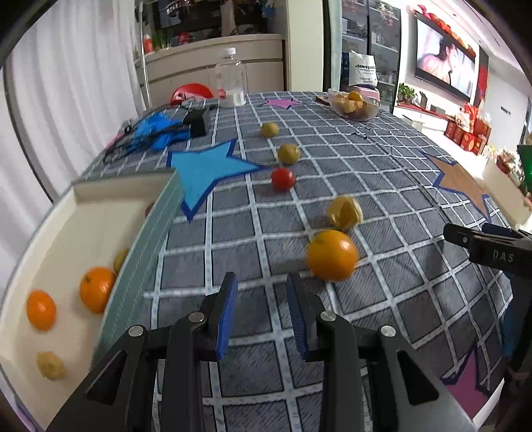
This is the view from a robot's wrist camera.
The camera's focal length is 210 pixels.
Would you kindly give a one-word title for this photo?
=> Tabletop
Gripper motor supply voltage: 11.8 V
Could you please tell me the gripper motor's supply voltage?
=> The gripper motor's supply voltage is 11.8 V.
If I drew a straight line from the white box near 126,186 to the object near 344,212, how long would it be (centimeters)? A rough figure will do. Reply in plain English.
=> The distance of the white box near 126,186 from the object near 344,212 is about 24 centimeters.
Guess how far the white box near 126,186 is from the lens. In centimeters, please. A rough figure will do. Reply in plain English.
=> The white box near 126,186 sits 20 centimeters from the camera.
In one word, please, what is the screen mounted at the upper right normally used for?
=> Viewing
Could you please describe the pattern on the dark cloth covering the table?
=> White grid lines with coloured stars
